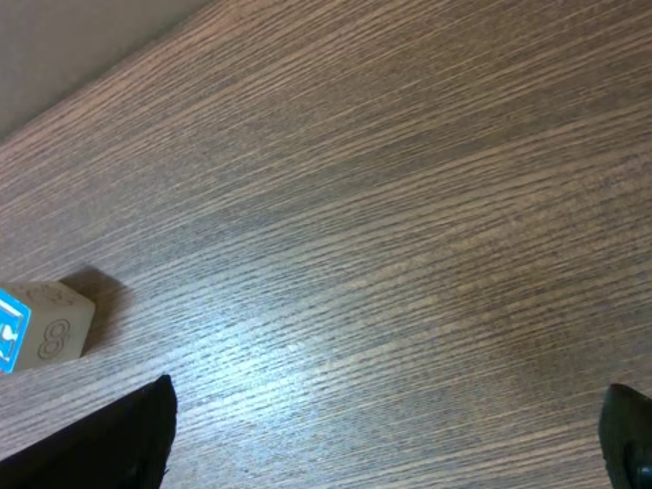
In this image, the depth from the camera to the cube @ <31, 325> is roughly 17.7 cm.
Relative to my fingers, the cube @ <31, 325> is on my left.
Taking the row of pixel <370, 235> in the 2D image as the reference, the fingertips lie below it.
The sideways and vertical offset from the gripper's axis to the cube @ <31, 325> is 14.5 cm to the left and 3.3 cm down.
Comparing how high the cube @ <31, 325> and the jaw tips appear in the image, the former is higher.
